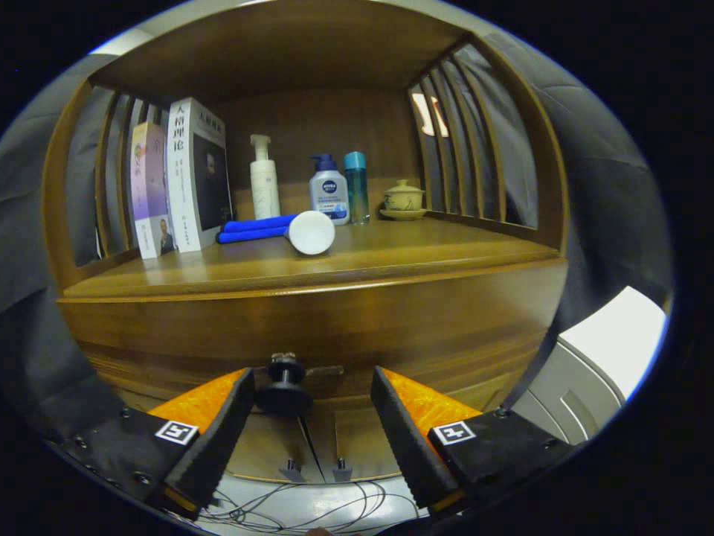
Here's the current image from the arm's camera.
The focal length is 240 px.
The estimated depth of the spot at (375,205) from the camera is 48 cm.
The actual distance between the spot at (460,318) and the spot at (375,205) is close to 37 cm.
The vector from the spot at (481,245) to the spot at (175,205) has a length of 35 cm.
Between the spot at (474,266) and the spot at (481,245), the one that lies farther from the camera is the spot at (481,245).
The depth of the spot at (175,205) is 24 cm.
